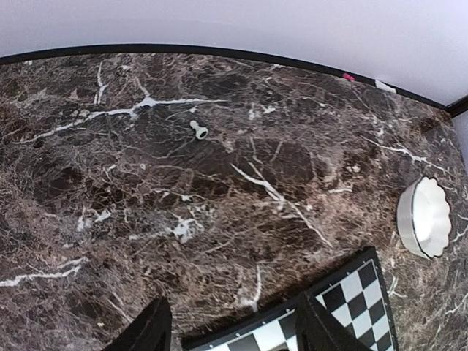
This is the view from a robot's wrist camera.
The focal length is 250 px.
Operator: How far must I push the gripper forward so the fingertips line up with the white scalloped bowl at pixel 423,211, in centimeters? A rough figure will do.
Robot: 24 cm ahead.
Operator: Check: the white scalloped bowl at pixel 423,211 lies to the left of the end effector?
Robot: No
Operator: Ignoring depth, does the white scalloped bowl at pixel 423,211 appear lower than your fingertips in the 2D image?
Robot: No.
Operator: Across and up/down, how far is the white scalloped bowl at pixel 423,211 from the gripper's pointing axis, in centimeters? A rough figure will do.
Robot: Shift 35 cm to the right and 11 cm down.
